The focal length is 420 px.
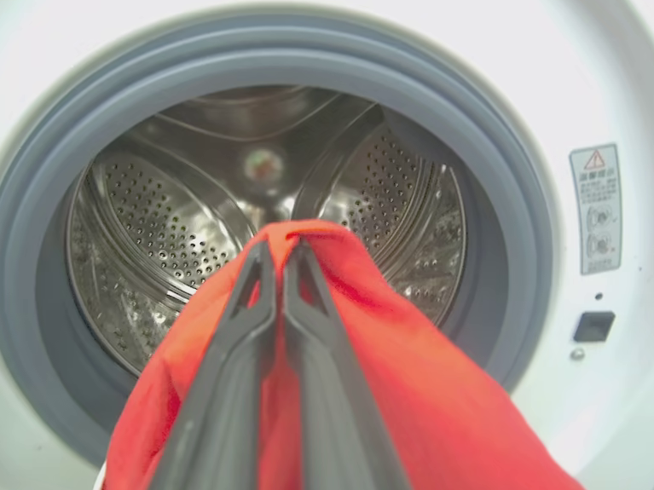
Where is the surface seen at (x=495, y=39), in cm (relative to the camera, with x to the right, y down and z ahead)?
(8.0, -9.7, 20.1)

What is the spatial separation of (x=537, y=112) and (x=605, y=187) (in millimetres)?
65

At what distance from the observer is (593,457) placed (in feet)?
1.032

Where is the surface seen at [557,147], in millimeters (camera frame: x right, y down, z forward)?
(122, -52, 231)

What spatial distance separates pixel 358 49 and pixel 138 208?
1.663 feet

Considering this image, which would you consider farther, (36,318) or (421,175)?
(421,175)

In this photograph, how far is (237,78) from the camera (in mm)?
194

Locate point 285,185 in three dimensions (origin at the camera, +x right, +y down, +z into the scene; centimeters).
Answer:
(-6.2, -8.7, 61.2)

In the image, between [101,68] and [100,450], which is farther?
[100,450]

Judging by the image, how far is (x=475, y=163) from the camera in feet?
0.743

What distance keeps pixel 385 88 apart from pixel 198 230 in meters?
0.473

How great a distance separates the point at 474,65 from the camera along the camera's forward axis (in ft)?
0.675

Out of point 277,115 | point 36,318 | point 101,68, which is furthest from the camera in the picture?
point 277,115

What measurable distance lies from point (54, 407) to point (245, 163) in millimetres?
400

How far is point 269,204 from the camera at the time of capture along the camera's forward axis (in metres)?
0.619

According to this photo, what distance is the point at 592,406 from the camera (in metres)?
0.311

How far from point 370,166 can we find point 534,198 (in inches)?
15.72

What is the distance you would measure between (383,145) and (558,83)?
406 mm

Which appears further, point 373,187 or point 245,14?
point 373,187

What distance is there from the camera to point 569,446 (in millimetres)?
320

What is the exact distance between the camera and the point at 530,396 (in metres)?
0.310

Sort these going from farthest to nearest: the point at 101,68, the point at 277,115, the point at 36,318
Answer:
the point at 277,115, the point at 36,318, the point at 101,68

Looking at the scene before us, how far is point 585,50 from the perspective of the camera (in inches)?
8.15
